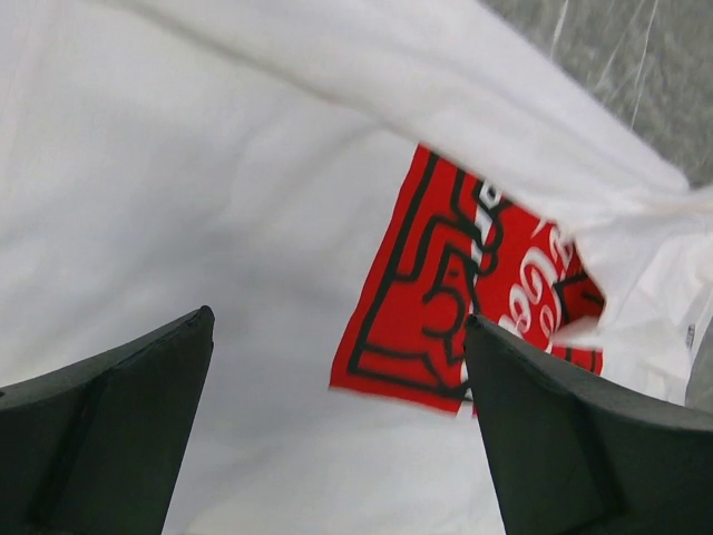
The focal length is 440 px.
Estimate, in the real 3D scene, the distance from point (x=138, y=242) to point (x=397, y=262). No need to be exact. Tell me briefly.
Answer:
Roughly 147 mm.
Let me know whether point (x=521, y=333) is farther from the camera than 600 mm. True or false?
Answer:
False
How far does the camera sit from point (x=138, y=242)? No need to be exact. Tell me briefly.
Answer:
Its depth is about 210 mm.
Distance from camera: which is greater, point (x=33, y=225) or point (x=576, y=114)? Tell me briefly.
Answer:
Point (x=576, y=114) is further away.
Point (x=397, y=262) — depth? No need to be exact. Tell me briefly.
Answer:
Depth: 275 mm.
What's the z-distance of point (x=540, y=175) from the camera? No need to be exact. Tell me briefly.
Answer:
Maybe 314 mm.
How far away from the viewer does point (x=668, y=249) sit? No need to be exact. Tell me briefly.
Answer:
Roughly 410 mm from the viewpoint.
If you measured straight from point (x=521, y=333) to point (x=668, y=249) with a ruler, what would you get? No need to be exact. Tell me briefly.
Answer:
Roughly 198 mm.
